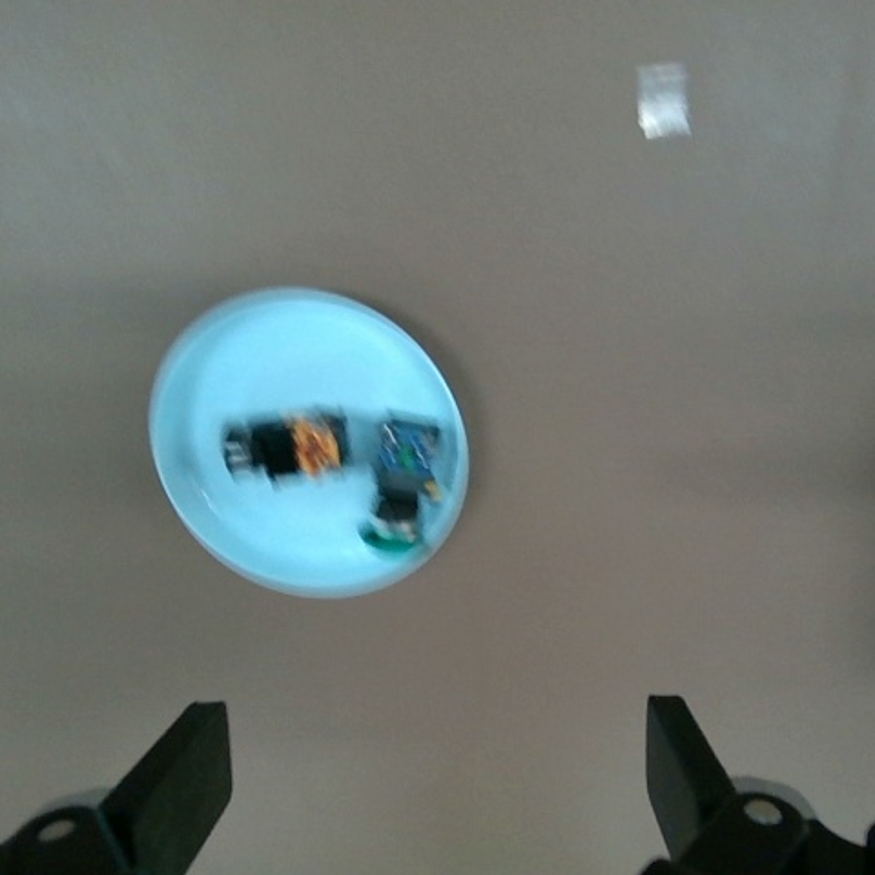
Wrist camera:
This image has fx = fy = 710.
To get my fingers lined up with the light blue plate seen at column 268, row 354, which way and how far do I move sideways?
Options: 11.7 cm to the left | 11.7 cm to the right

11.7 cm to the left

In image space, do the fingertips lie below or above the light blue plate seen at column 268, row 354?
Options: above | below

below

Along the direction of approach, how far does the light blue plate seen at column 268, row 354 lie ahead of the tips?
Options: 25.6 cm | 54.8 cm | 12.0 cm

25.6 cm

